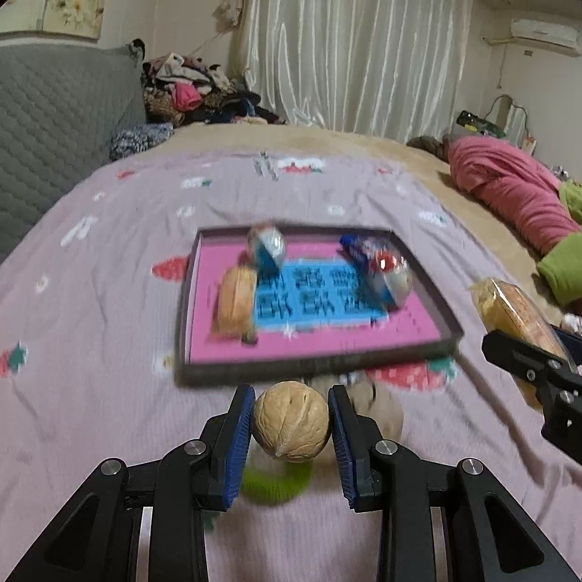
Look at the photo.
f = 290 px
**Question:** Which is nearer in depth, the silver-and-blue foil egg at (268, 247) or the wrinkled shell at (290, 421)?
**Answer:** The wrinkled shell

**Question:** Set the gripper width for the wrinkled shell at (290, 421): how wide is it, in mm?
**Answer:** Approx. 29 mm

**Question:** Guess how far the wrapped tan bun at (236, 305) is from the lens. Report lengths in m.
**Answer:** Approx. 0.290 m

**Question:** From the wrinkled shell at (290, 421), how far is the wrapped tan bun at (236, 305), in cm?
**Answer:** Approx. 20.7 cm

